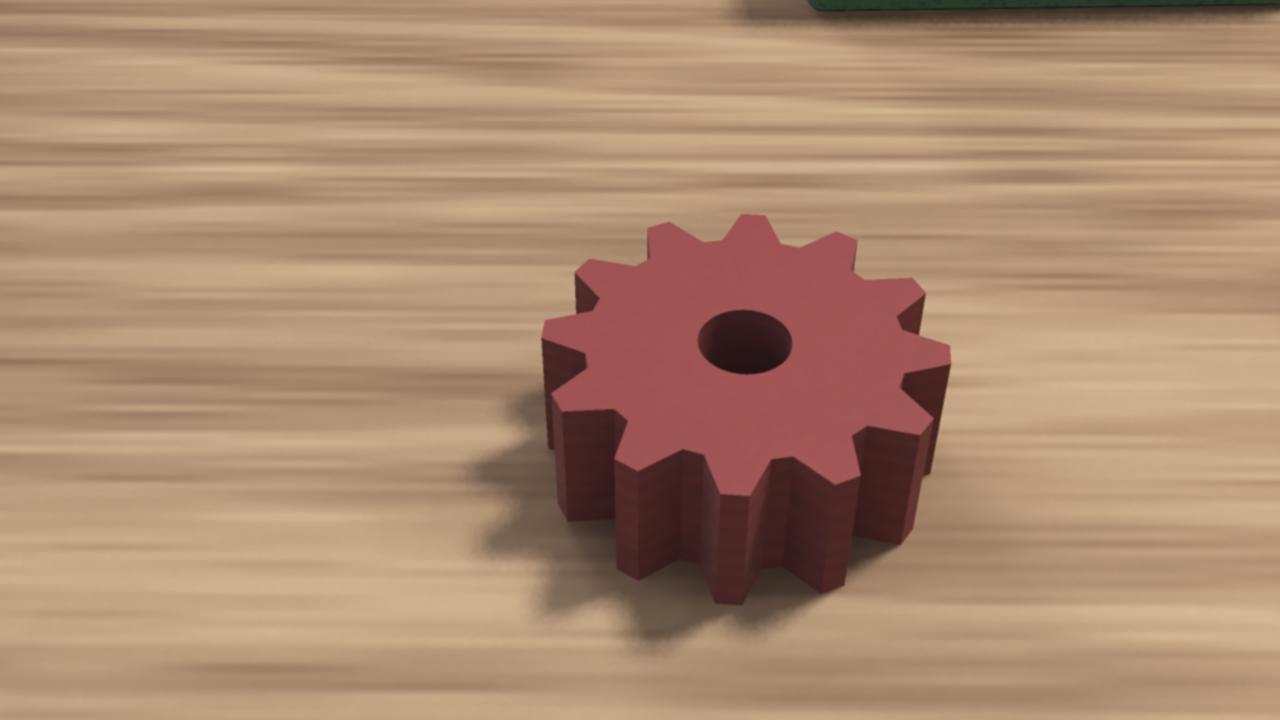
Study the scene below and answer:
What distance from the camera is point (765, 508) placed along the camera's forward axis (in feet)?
0.65

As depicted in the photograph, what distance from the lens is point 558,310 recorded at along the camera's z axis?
0.24 meters

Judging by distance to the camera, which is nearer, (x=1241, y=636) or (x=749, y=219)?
(x=1241, y=636)

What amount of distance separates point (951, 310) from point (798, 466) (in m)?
0.06

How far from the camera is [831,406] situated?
0.20 m

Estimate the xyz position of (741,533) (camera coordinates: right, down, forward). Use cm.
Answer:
(1.3, 2.1, 19.3)

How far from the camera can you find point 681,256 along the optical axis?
0.724 feet

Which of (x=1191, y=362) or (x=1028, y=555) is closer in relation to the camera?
(x=1028, y=555)

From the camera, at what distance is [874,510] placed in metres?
0.21

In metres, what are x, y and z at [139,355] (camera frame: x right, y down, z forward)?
(-0.076, -0.001, 0.237)

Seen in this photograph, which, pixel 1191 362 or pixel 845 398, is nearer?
pixel 845 398

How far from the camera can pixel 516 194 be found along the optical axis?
0.27m

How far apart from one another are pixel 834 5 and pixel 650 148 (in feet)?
0.19

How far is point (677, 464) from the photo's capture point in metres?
0.20

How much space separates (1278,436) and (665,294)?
0.09 metres

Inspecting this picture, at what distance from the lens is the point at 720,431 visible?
0.20m

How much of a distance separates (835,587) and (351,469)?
70 millimetres
